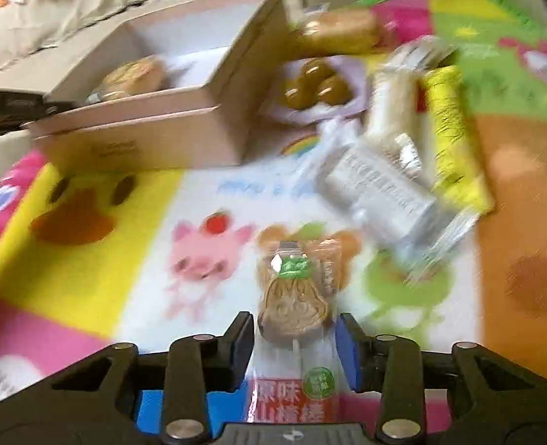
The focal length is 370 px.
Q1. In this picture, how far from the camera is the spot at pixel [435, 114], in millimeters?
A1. 216 millimeters

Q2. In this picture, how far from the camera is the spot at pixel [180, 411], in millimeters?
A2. 61 millimeters

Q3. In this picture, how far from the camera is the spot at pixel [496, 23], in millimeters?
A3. 310 millimeters

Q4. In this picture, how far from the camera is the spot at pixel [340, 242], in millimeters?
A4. 195 millimeters

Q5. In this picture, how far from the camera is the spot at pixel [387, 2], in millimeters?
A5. 348 millimeters

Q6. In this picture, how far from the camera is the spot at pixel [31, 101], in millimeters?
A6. 237 millimeters

